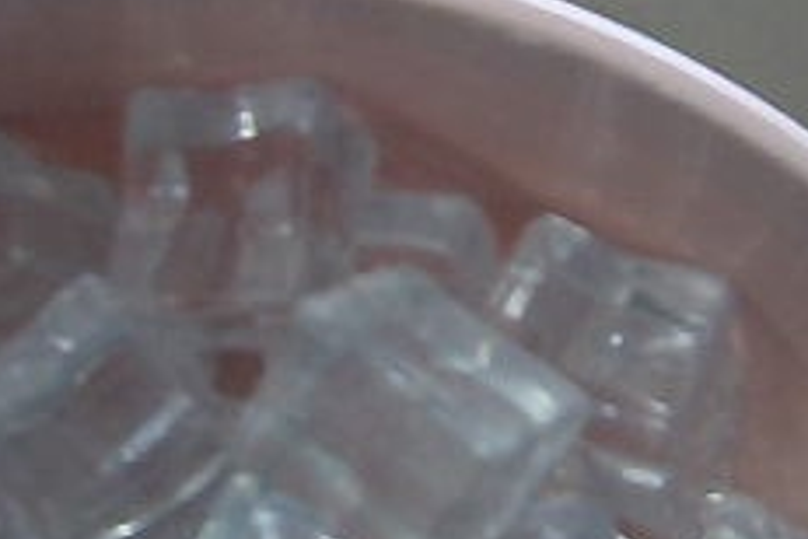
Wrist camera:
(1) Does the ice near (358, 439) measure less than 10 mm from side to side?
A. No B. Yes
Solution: A. No
